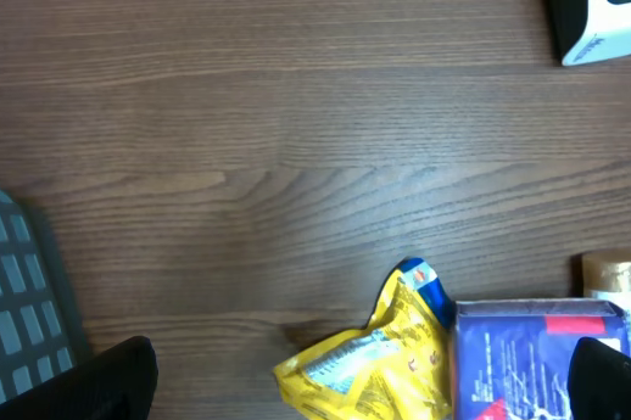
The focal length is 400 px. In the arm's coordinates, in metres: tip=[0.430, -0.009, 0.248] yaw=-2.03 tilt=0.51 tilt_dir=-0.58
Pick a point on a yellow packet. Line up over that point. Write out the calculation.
Yellow packet: pixel (363, 382)
Where the gripper would land: (335, 272)
Offset right in the picture ≈ 0.023 m
Offset up in the picture ≈ -0.088 m
Picture right, in the arm's axes = (cos(yaw), sin(yaw)) = (cos(-2.03), sin(-2.03)) = (-0.443, -0.896)
Picture up, in the arm's axes = (-sin(yaw), cos(yaw)) = (0.896, -0.443)
Move = offset right · picture right + offset up · picture up = 0.023 · (-0.443, -0.896) + (-0.088) · (0.896, -0.443) = (-0.089, 0.018) m
Target = tip + move = (0.430, -0.009) + (-0.089, 0.018) = (0.341, 0.009) m
Distance to move = √((-0.089)² + 0.018²) = 0.091 m
Lined up before the move (within 0.02 m)? 0.091 ≥ 0.02, so no
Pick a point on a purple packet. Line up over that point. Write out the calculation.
Purple packet: pixel (515, 335)
Where the gripper would land: (335, 272)
Offset right in the picture ≈ 0.131 m
Offset up in the picture ≈ -0.040 m
Picture right, in the arm's axes = (cos(yaw), sin(yaw)) = (cos(-2.03), sin(-2.03)) = (-0.443, -0.896)
Picture up, in the arm's axes = (-sin(yaw), cos(yaw)) = (0.896, -0.443)
Move = offset right · picture right + offset up · picture up = 0.131 · (-0.443, -0.896) + (-0.040) · (0.896, -0.443) = (-0.094, -0.100) m
Target = tip + move = (0.430, -0.009) + (-0.094, -0.100) = (0.336, -0.109) m
Distance to move = √((-0.094)² + (-0.100)²) = 0.137 m
Lined up before the move (within 0.02 m)? 0.137 ≥ 0.02, so no
